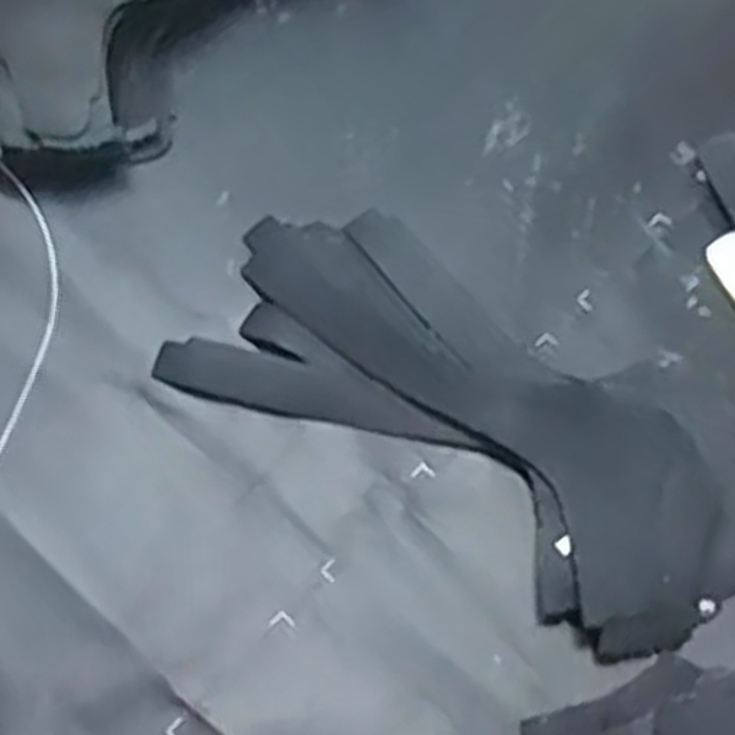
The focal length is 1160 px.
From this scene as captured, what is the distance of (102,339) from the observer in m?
0.42

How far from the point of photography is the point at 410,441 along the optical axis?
15.99 inches

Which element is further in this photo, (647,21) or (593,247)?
(647,21)

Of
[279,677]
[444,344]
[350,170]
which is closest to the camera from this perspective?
[279,677]

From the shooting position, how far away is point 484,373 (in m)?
0.41

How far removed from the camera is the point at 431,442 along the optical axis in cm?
40.5

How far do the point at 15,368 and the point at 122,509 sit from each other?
0.07 meters

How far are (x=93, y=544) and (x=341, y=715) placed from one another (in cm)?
9.9

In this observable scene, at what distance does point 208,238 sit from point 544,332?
131mm

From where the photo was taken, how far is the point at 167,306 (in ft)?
1.39

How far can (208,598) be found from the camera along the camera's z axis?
1.237 feet

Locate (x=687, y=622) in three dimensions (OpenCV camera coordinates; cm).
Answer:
(10.4, 8.3, 37.8)

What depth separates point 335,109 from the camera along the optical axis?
0.47 meters

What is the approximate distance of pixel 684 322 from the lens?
43.3 centimetres

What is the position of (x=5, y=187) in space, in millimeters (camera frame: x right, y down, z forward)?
(-142, -70, 454)

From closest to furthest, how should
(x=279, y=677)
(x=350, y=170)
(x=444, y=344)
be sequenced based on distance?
(x=279, y=677)
(x=444, y=344)
(x=350, y=170)

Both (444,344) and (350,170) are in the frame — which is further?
(350,170)

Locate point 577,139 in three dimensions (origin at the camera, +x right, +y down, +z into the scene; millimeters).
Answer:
(84, -91, 466)

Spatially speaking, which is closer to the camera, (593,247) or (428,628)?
(428,628)

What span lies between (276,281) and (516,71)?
0.463ft

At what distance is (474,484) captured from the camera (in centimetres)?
39.9

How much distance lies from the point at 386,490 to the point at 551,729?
0.311 feet

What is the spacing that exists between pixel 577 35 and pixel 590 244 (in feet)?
0.33
